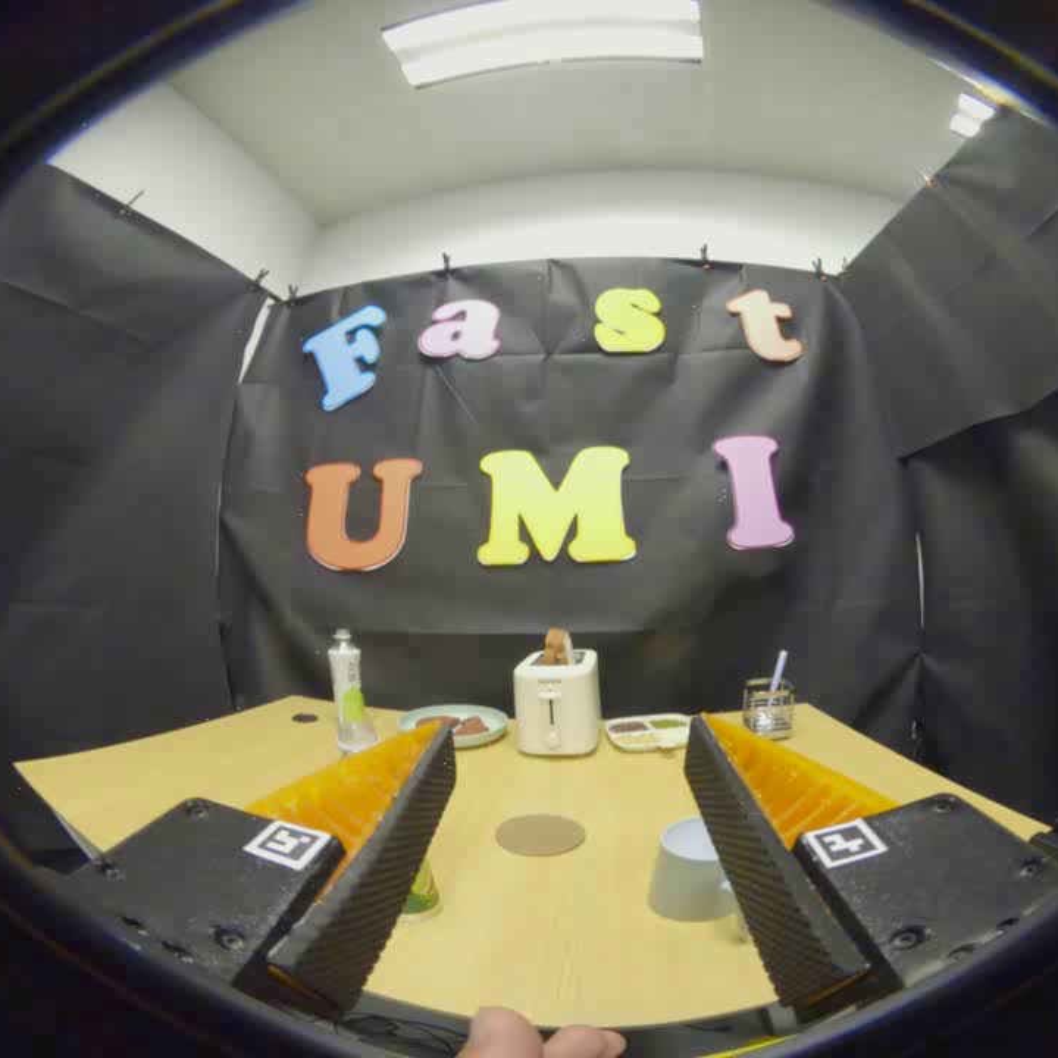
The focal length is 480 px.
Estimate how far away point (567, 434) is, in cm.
107.5
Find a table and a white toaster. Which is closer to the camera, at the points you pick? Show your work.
Table: at (228, 773), depth: about 44.8 cm
White toaster: at (559, 701), depth: about 68.2 cm
Comparison: 44.8 < 68.2
Answer: table
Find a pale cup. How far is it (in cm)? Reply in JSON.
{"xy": [689, 872], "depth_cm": 23.9}
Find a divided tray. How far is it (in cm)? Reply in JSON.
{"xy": [645, 732], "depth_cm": 72.8}
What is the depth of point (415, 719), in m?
0.804
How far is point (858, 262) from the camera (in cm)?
95.0
